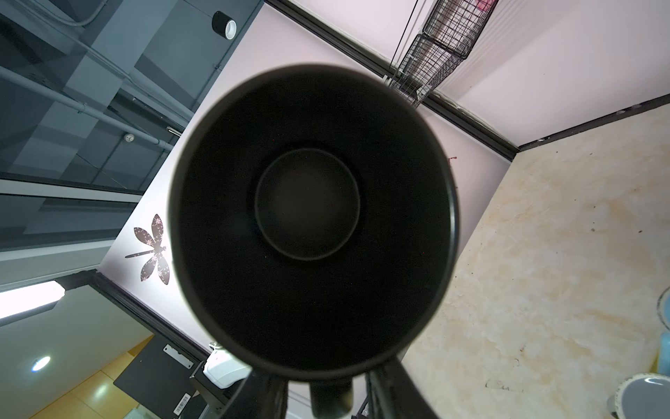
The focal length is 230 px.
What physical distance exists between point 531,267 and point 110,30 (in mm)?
2618

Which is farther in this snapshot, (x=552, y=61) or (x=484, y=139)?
(x=484, y=139)

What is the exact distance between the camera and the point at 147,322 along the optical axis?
71.1 cm

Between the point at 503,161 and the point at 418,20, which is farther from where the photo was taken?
the point at 503,161

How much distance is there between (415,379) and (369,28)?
900mm

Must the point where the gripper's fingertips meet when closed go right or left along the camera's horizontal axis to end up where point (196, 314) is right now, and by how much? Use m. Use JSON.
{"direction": "left", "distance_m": 0.031}

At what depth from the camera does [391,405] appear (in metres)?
0.06

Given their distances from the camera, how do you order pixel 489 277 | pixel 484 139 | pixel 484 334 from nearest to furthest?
pixel 484 334 → pixel 489 277 → pixel 484 139

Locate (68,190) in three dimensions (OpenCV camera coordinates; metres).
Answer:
(-1.807, -0.056, 1.652)

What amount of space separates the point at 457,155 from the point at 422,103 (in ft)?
0.65

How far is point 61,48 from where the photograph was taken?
5.210ft

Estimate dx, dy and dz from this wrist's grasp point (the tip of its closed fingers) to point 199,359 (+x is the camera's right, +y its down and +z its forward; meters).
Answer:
(-0.377, 0.403, 0.613)

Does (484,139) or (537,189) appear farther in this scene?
(484,139)

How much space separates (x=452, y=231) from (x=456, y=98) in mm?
817

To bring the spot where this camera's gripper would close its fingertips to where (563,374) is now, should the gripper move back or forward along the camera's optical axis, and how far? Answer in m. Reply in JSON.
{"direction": "forward", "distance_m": 0.230}

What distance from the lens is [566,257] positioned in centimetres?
40.5

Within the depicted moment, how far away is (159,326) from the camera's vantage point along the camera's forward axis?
2.355 ft

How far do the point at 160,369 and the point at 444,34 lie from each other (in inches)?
49.15

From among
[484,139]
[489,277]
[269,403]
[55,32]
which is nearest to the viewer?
[269,403]

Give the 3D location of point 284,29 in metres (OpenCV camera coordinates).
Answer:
(-0.137, -0.540, 0.797)

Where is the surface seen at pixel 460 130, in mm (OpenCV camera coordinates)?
(446, -211, 774)

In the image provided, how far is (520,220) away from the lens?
544 millimetres

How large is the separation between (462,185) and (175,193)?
0.85 m

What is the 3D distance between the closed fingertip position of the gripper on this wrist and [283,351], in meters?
0.03

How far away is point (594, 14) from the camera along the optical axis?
396 mm

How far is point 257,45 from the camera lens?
79.5cm

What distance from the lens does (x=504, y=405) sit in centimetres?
37.0
